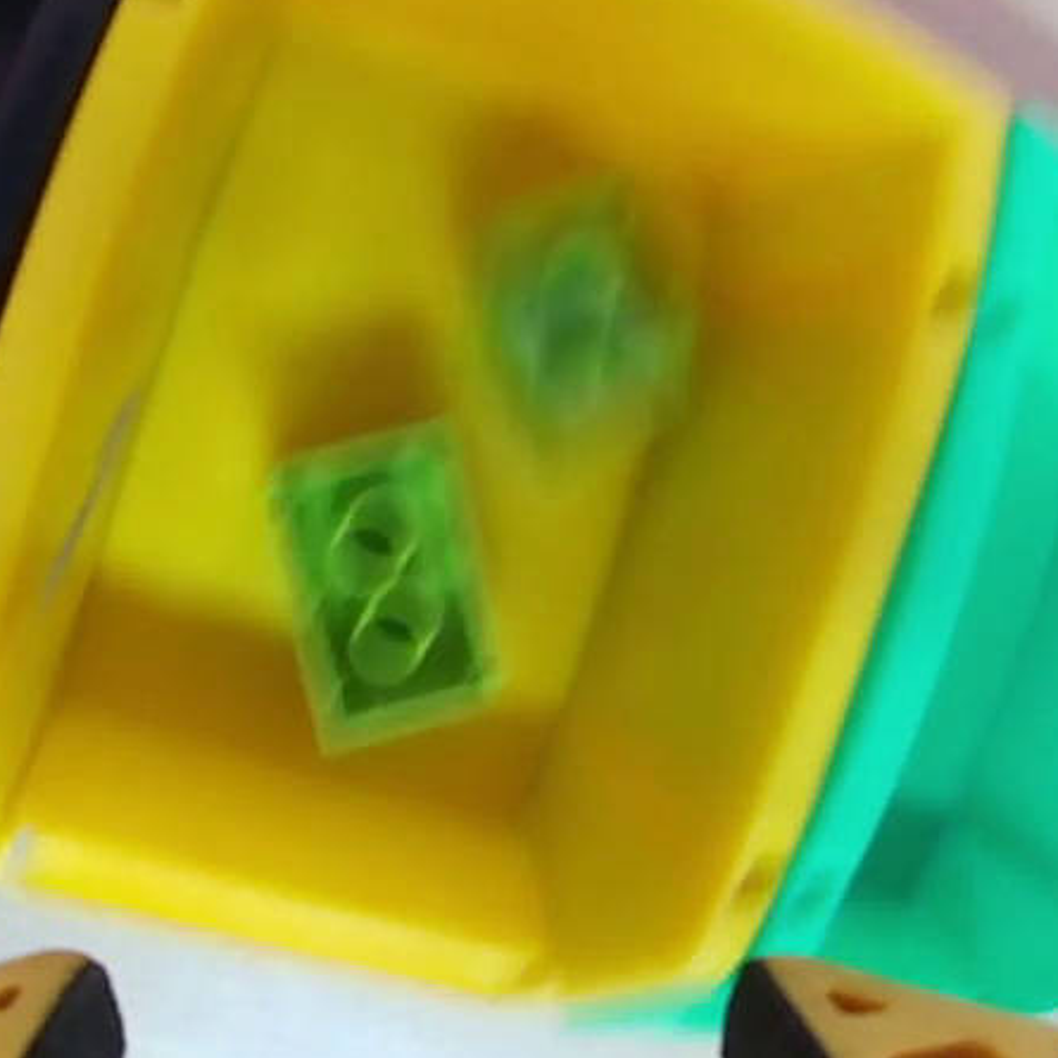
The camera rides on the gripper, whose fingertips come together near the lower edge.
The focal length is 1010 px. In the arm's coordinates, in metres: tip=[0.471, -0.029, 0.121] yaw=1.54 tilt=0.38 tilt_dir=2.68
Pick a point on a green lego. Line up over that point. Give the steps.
Green lego: pixel (369, 512)
Spot straight below the gripper: (343, 732)
Offset right in the image ≈ 0.004 m
Offset up in the image ≈ 0.038 m
Image right, in the arm's axes = (cos(yaw), sin(yaw)) = (cos(1.54), sin(1.54)) = (0.031, 1.000)
Image up, in the arm's axes = (-sin(yaw), cos(yaw)) = (-1.000, 0.031)
Move = offset right * image right + offset up * image up = 0.004 * (0.031, 1.000) + 0.038 * (-1.000, 0.031) = (-0.038, 0.005) m
New position = tip + move = (0.471, -0.029) + (-0.038, 0.005) = (0.433, -0.024) m
Length of the move = sqrt((-0.038)^2 + 0.005^2) = 0.038 m
Lined up before moving (within 0.02 m)? 0.038 >= 0.02, so no
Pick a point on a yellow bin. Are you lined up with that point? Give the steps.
Yellow bin: pixel (402, 20)
Spot straight below the gripper: (343, 732)
Offset right in the image ≈ 0.010 m
Offset up in the image ≈ 0.125 m
Image right, in the arm's axes = (cos(yaw), sin(yaw)) = (cos(1.54), sin(1.54)) = (0.031, 1.000)
Image up, in the arm's axes = (-sin(yaw), cos(yaw)) = (-1.000, 0.031)
Move = offset right * image right + offset up * image up = 0.010 * (0.031, 1.000) + 0.125 * (-1.000, 0.031) = (-0.125, 0.014) m
New position = tip + move = (0.471, -0.029) + (-0.125, 0.014) = (0.346, -0.015) m
Length of the move = sqrt((-0.125)^2 + 0.014^2) = 0.126 m
Lined up (within 0.02 m)? 0.126 >= 0.02, so no
